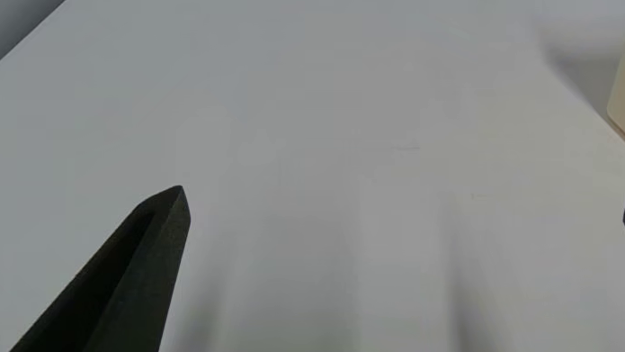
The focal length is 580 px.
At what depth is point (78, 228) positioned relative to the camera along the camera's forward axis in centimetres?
28.2

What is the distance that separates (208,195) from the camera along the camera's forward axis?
0.299m

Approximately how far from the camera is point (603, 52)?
16.52 inches

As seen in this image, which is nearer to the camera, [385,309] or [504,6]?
[385,309]

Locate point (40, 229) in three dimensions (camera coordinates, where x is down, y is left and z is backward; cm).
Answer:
(2.5, 12.5, -28.2)

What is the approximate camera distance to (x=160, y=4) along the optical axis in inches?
19.76

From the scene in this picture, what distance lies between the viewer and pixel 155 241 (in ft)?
0.368

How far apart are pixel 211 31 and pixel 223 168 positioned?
0.178m

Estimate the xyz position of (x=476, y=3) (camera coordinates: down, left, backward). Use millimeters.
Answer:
(-148, -142, -502)

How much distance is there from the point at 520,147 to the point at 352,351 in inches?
6.75

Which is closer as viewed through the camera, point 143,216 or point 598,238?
point 143,216

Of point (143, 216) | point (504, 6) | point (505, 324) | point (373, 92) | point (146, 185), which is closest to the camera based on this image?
point (143, 216)

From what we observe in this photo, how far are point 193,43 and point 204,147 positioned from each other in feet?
0.447

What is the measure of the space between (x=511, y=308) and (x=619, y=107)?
175 millimetres

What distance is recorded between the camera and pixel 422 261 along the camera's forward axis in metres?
0.253

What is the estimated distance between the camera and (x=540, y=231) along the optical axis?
26.5cm

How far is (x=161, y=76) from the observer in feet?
1.317

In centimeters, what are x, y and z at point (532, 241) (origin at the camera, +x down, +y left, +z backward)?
(3.0, -10.2, -25.9)

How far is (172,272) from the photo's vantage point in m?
0.125

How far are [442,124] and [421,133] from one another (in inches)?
0.71

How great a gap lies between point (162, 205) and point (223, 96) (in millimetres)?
261

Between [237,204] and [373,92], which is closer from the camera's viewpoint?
[237,204]

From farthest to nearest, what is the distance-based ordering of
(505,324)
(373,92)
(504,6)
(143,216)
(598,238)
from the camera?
(504,6), (373,92), (598,238), (505,324), (143,216)
